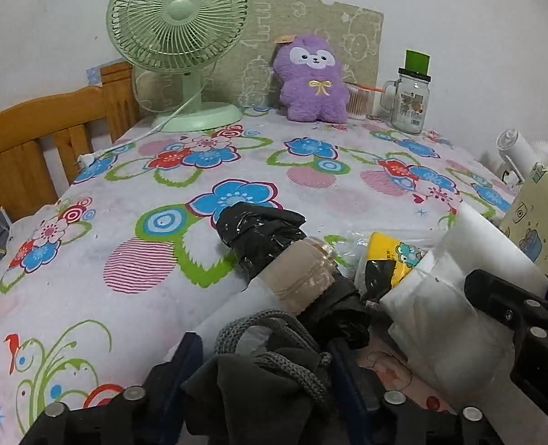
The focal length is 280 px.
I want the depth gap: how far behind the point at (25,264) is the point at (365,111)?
Just about 40.2cm.
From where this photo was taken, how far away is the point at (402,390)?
11.3cm.
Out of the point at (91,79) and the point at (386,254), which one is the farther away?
The more distant is the point at (91,79).
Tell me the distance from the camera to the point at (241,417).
I'd estimate 6.9cm.
